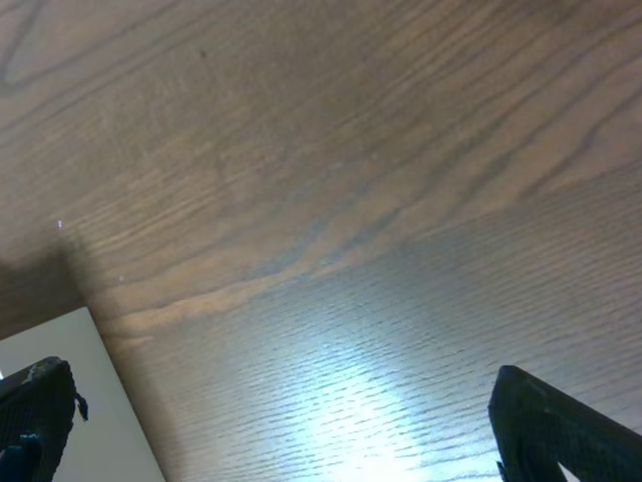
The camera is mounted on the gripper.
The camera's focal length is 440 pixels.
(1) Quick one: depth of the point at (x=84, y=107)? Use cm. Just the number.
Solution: 32.4
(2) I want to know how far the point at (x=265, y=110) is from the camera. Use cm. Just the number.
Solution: 29.6
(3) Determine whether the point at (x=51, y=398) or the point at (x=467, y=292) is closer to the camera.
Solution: point at (x=51, y=398)
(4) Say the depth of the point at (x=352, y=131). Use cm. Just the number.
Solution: 28.7
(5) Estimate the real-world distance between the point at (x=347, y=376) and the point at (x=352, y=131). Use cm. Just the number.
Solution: 17.0
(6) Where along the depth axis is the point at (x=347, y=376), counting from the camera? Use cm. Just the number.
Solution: 31.3
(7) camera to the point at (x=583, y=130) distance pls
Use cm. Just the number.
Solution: 26.3
